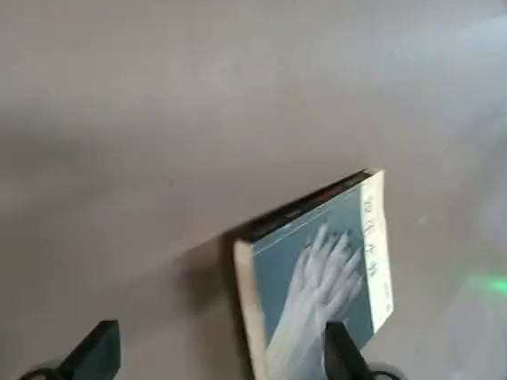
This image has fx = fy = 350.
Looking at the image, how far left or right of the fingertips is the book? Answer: Right 59 mm
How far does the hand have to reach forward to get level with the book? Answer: Around 115 mm
